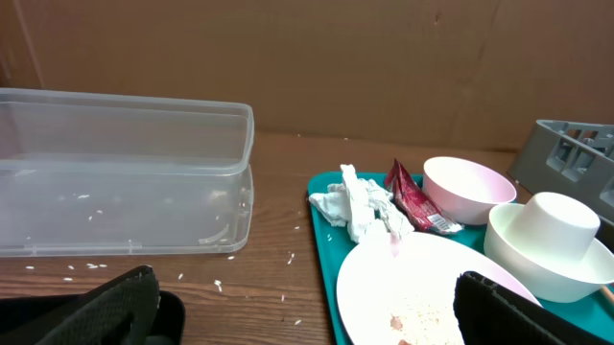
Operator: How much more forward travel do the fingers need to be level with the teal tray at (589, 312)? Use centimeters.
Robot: 14.5 centimeters more.
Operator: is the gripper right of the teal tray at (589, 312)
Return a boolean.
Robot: False
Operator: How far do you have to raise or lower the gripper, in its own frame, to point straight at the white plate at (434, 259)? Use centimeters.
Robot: The TCP, moving up or down in the gripper's own frame to center on the white plate at (434, 259), needs to go 15.0 centimeters down.
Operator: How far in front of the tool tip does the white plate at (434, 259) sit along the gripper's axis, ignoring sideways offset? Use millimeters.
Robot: 180 millimeters along the approach axis.
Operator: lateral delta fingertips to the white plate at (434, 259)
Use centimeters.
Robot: For the white plate at (434, 259): 13.1 centimeters to the right.
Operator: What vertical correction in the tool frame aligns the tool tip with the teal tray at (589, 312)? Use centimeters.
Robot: The up/down move of the end effector in its own frame that lines it up with the teal tray at (589, 312) is 18.8 centimeters down.
